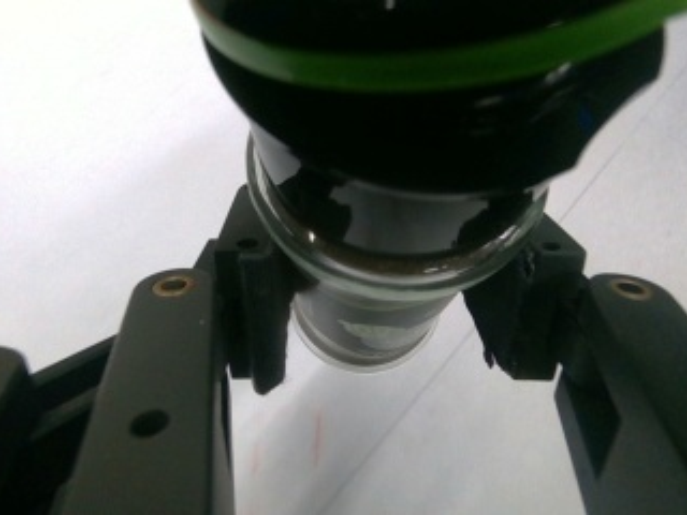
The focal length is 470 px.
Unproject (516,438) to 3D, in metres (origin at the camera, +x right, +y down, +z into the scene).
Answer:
(0.067, 0.071, 0.180)

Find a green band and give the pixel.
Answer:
[449, 56]

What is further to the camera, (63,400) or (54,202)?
(54,202)

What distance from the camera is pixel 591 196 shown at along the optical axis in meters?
0.234

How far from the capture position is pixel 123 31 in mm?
263

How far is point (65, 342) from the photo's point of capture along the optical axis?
0.185 meters

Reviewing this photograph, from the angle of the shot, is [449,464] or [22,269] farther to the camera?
[22,269]

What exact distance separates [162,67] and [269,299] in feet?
0.728

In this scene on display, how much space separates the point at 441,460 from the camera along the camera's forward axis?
0.175 m

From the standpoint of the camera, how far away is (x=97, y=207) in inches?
8.37

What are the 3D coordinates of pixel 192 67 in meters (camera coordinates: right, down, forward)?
(-0.083, -0.104, 0.254)

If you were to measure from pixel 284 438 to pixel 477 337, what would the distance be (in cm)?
8.9

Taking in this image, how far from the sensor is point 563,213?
8.99 inches

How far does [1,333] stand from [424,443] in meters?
0.172

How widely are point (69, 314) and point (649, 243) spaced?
0.265m

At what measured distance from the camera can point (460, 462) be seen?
0.575 ft

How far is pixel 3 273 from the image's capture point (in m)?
0.196

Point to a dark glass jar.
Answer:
(378, 241)

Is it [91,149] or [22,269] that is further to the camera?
[91,149]
